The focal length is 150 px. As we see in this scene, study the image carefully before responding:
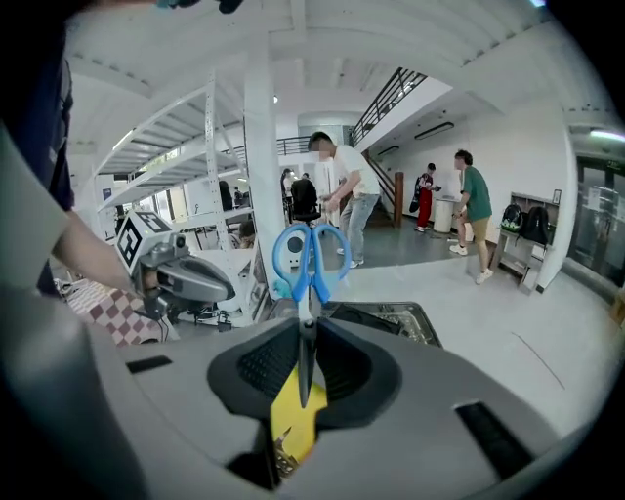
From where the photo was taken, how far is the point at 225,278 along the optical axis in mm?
198

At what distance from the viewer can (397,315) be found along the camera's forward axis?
495 mm

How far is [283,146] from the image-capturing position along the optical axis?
5.567m

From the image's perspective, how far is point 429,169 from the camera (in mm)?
2578

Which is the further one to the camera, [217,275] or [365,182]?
[365,182]

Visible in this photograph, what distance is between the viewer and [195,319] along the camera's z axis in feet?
3.349

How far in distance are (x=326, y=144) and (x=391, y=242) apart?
5.932 ft

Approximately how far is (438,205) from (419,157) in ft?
5.319

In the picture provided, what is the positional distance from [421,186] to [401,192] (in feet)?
1.652

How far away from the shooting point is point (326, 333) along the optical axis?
0.090m

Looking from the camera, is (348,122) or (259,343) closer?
(259,343)

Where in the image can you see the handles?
[311,262]

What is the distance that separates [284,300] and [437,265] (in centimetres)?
196.1

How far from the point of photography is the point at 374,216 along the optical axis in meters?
3.404

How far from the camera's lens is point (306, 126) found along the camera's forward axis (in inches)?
220.02

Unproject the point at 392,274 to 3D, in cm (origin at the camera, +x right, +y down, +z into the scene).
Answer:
(93.0, 32.6, 156.2)

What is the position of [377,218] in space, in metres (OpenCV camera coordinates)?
(1.586, -0.685, 3.339)

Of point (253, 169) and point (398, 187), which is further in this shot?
point (398, 187)
